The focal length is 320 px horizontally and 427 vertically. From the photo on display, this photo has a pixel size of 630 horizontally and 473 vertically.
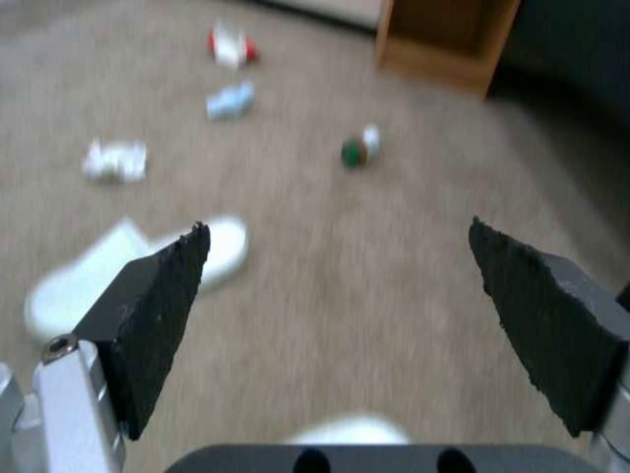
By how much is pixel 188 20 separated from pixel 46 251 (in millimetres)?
932

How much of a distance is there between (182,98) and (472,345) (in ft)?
2.446

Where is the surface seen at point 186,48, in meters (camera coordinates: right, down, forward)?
(-0.402, -0.439, 0.991)

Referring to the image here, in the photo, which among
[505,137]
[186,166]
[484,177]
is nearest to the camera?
[186,166]

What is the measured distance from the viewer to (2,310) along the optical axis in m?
0.387

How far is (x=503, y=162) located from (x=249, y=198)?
26.92 inches

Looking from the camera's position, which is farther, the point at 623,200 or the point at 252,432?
the point at 623,200

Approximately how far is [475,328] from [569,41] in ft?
2.243

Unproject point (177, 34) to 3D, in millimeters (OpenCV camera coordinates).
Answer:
(-454, -499, 1049)

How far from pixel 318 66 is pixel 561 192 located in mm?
751

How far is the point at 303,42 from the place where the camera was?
1201 millimetres

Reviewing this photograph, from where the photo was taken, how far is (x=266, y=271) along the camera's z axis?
492mm

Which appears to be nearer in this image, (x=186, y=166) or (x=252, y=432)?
(x=252, y=432)

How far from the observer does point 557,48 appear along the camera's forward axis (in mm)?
840

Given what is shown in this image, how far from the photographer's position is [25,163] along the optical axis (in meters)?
0.555

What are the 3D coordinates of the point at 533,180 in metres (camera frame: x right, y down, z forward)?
(0.558, -0.106, 0.812)

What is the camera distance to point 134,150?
23.58 inches

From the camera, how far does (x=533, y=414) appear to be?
0.415 meters

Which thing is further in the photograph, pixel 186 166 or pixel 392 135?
pixel 392 135

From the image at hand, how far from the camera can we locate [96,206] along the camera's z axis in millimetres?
518

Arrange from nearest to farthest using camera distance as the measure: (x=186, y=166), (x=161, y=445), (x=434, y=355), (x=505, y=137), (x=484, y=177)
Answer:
(x=161, y=445) < (x=434, y=355) < (x=186, y=166) < (x=484, y=177) < (x=505, y=137)

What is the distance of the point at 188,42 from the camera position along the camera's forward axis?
102.4 centimetres

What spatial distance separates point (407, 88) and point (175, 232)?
85.4cm
